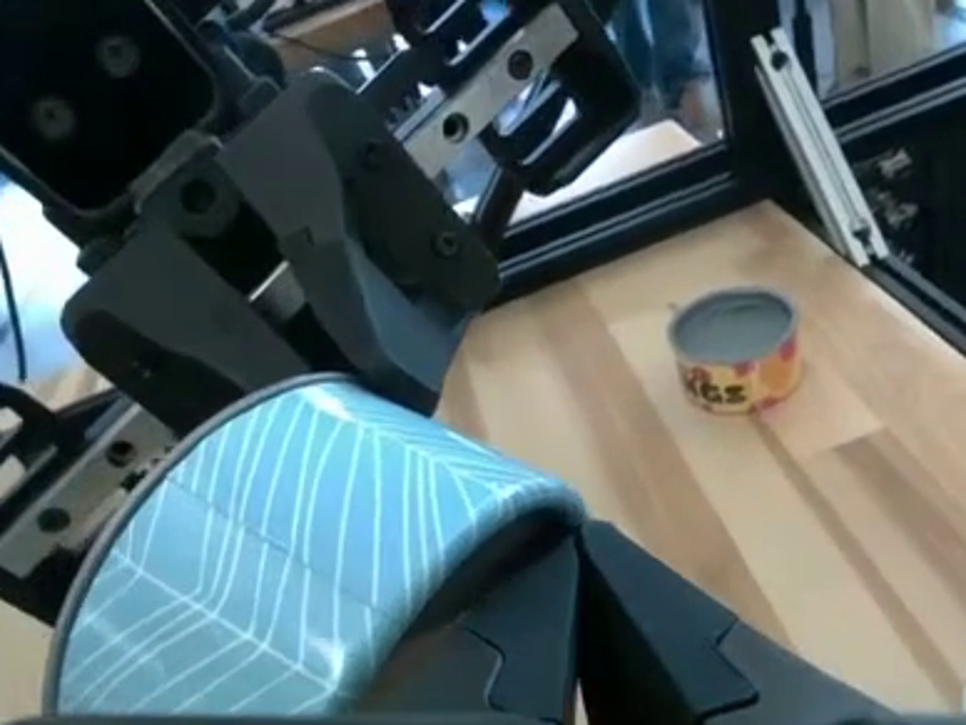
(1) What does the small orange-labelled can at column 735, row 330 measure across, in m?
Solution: 0.057 m
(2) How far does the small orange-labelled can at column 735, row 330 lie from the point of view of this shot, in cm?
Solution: 40.0 cm
